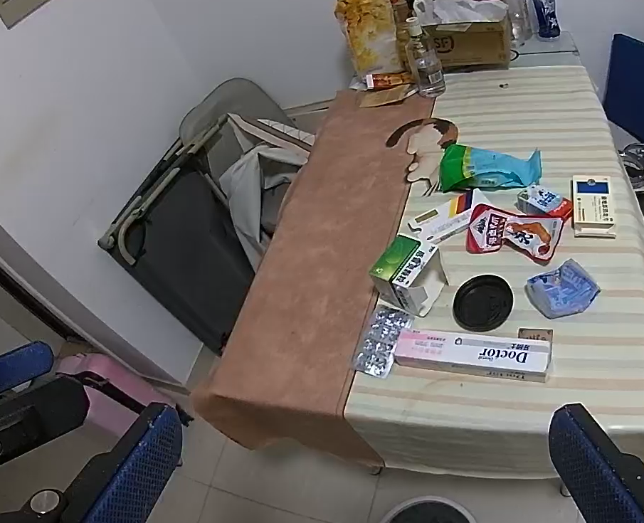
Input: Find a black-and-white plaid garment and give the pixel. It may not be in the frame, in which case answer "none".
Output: none
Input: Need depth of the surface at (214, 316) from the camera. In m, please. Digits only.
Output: 1.561
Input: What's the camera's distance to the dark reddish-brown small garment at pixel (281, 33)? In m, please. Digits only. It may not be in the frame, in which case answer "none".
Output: none
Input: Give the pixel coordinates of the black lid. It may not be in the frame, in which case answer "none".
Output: (483, 303)
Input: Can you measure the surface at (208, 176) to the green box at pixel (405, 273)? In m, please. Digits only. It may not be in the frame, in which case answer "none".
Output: 1.047
